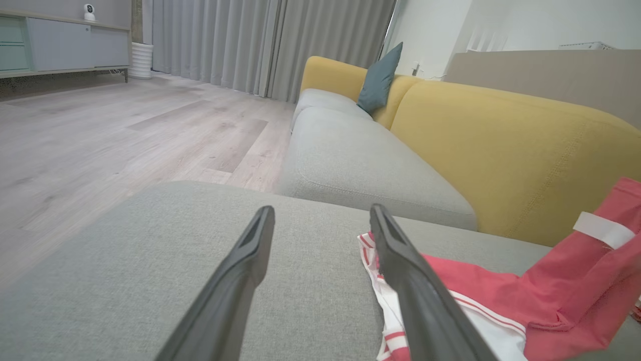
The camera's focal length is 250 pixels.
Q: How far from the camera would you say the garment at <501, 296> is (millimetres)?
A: Around 287 millimetres.
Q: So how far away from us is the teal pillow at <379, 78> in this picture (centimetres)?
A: 178.5 centimetres from the camera.
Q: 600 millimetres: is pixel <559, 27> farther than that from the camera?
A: Yes
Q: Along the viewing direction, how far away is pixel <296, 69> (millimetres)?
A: It's about 3405 millimetres away.
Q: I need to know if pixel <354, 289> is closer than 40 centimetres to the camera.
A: Yes
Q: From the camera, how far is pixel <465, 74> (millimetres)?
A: 1464 millimetres, roughly.
